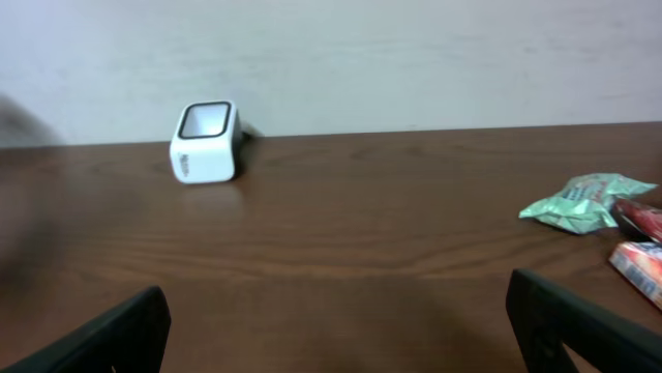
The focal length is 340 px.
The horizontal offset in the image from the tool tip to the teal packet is 24.8 centimetres right.
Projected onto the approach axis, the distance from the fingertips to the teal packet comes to 22.5 centimetres.
